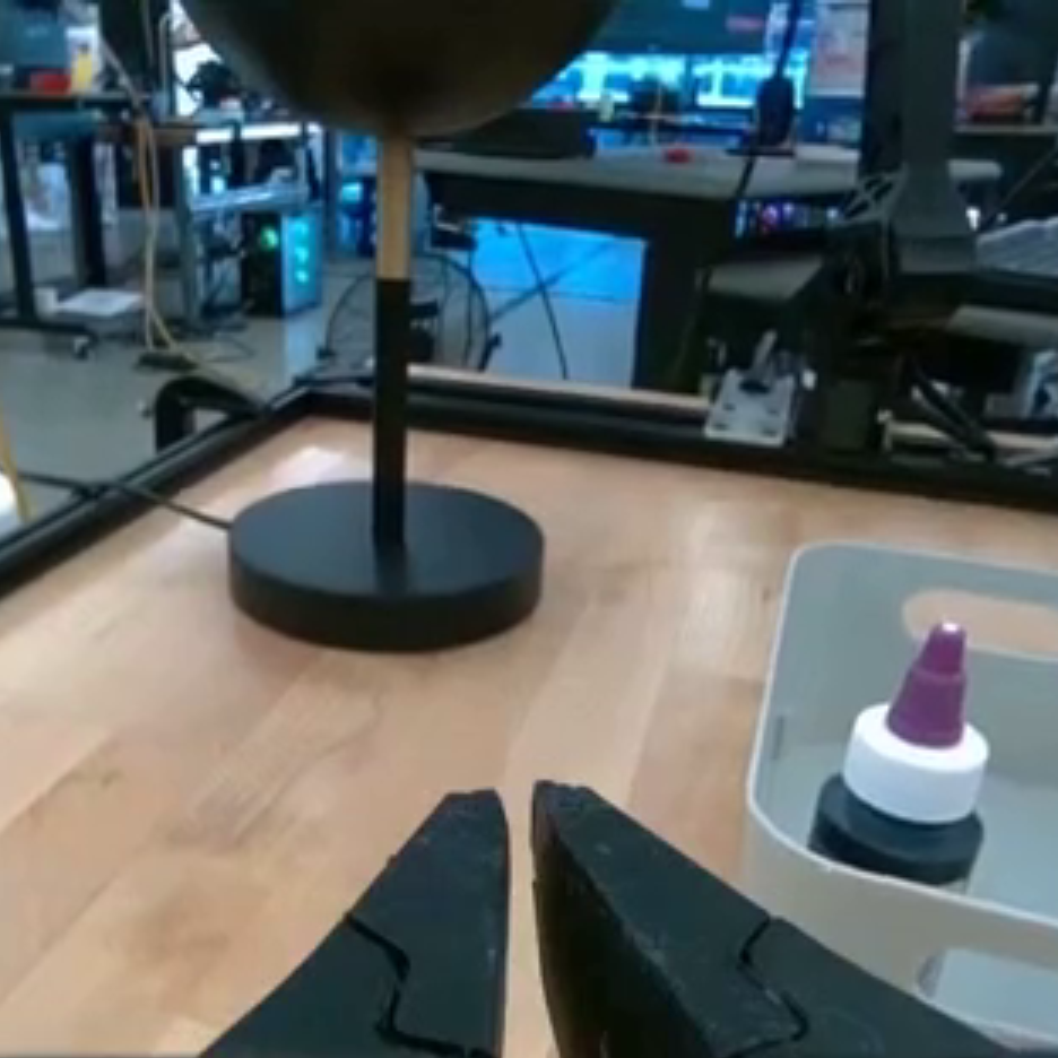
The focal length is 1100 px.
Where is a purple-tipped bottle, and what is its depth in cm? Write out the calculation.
Position in the image: (896, 829)
Endpoints: (889, 872), (946, 624)
Size in the image = √((946 − 889)² + (872 − 624)²) = 254 px
Physical size ≈ 5.5 cm
Distance from the camera = focal length × physical size ÷ size in the image = 1100 × 5.5 ÷ 254 = 23.8 cm
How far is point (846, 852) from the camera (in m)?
0.24
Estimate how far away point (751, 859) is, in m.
0.25
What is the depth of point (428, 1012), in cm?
6.3
